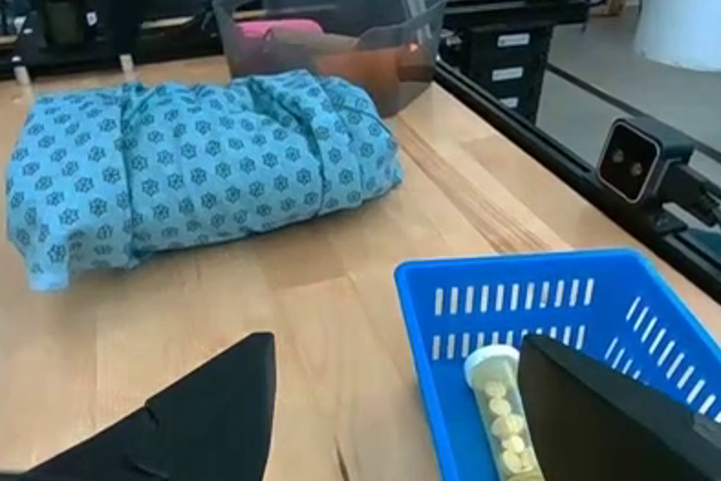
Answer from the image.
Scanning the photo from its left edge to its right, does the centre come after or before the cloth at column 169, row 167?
After

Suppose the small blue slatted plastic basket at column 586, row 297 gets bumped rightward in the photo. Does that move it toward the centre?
No

